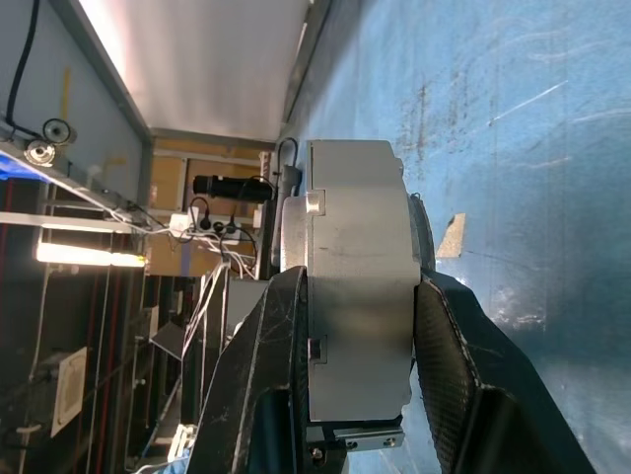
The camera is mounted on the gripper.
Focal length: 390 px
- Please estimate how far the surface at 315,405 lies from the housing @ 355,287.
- 3.3 cm
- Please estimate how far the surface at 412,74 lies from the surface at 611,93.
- 18.0 cm
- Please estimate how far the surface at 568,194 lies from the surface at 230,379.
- 13.6 cm
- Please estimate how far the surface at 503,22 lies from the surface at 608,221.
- 11.9 cm
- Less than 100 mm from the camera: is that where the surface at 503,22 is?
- no
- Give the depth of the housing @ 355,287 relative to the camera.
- 8.7 cm
